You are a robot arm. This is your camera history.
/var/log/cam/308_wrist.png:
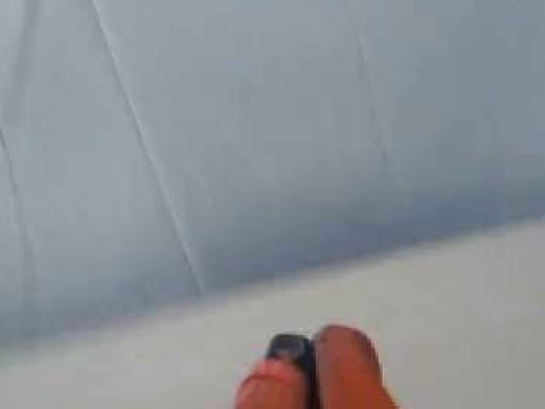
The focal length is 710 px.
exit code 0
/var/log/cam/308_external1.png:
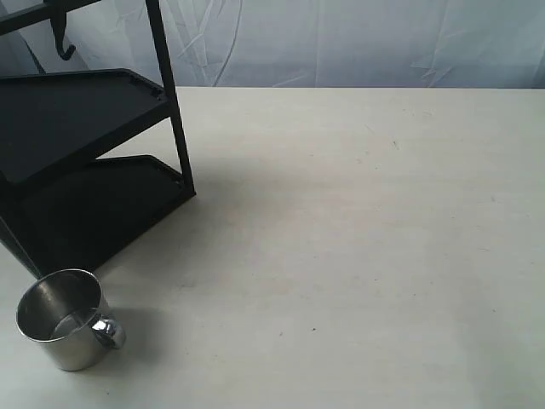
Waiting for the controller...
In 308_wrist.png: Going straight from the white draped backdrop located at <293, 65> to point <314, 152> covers 9.1 cm.
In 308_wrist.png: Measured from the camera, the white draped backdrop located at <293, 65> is 68.6 cm away.
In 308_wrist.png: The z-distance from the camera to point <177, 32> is 68.2 cm.
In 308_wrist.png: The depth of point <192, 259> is 77.7 cm.
